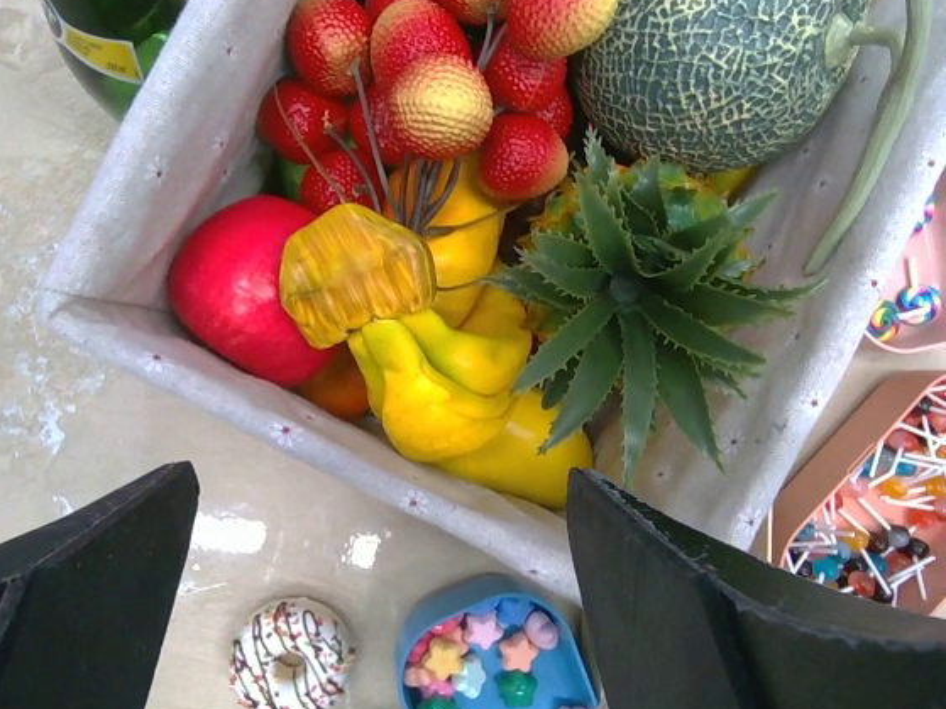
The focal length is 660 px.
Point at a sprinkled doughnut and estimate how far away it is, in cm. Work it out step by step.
Location: (293, 654)
Opposite edges: (245, 628), (338, 696)
Size in the image = √((338 - 245)² + (696 - 628)²) = 115 px
Real size ≈ 6.4 cm
Depth = focal length × real size / size in the image = 660 × 6.4 / 115 = 36.7 cm
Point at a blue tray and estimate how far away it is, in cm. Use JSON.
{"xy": [561, 672], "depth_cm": 39.8}
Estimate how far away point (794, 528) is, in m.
0.380
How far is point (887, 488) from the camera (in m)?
0.413
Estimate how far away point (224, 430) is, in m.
0.386
